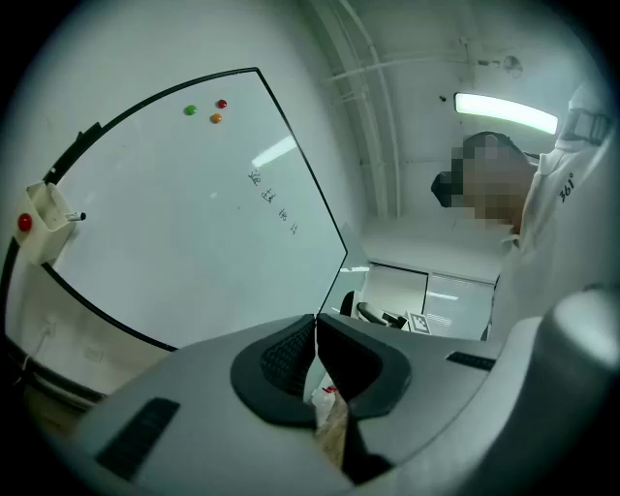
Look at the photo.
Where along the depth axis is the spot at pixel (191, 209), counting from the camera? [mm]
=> 319 mm.
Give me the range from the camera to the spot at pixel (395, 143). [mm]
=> 1545 mm.
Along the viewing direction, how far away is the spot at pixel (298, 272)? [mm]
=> 701 mm.
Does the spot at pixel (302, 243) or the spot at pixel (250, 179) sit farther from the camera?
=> The spot at pixel (302, 243).
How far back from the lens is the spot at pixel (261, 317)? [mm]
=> 536 mm.
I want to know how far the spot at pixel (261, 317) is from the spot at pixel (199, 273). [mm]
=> 302 mm.
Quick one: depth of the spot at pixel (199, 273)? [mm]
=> 351 mm.
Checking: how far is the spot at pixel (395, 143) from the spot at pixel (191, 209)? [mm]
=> 2271 mm.
